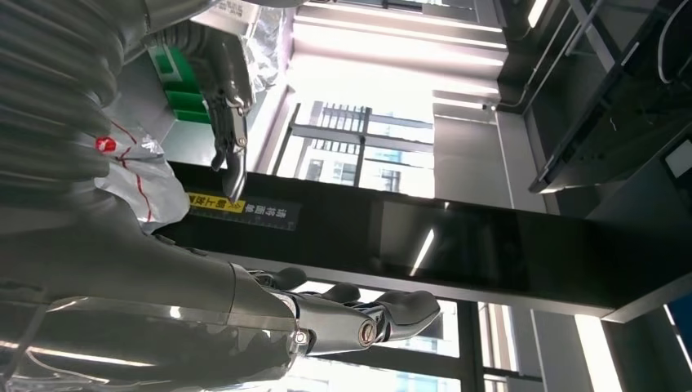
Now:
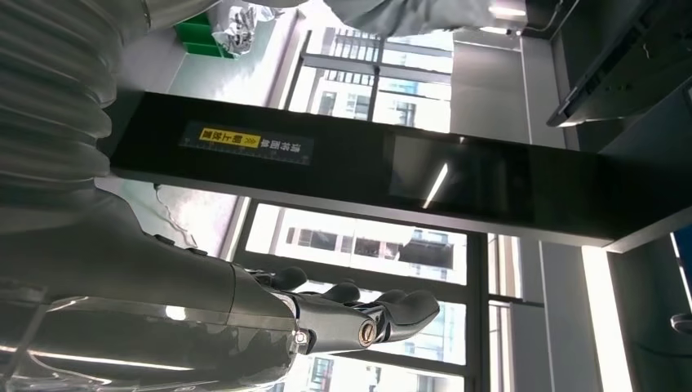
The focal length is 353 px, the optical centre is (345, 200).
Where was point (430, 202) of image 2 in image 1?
[417, 270]
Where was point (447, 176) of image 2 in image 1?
[434, 242]
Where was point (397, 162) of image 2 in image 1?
[386, 228]
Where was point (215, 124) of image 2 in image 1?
[199, 188]
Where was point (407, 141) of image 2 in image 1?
[394, 207]
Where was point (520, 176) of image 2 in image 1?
[511, 242]
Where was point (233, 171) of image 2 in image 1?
[215, 236]
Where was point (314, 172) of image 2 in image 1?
[300, 238]
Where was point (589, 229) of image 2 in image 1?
[587, 297]
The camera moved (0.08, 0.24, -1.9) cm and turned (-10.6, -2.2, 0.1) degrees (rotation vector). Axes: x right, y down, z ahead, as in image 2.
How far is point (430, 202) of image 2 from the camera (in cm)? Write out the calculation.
Match in image 1: (417, 270)
Lens distortion: small
Corrected for the turn = (417, 270) rotated by (10.6, 2.2, -0.1) degrees = (430, 204)
Parallax in y = 204 - 202 = 2 px, too small to triangulate
Depth ≈ 54.5 cm
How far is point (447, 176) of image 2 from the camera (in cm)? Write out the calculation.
Match in image 1: (434, 242)
Lens distortion: small
Corrected for the turn = (434, 242) rotated by (10.6, 2.2, -0.1) degrees = (448, 176)
Parallax in x = 448 - 447 = 1 px, too small to triangulate
Depth ≈ 56.1 cm
